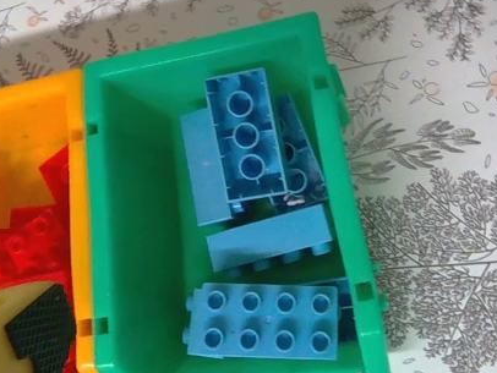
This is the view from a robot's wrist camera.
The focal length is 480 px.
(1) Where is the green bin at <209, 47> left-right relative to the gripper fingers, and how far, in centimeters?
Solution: 4.2 centimeters left.
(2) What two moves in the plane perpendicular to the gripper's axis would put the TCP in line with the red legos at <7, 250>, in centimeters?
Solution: 15.7 centimeters left, 10.1 centimeters down.
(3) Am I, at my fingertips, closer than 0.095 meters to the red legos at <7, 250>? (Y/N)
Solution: N.
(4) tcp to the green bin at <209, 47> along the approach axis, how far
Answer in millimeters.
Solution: 149 millimeters.
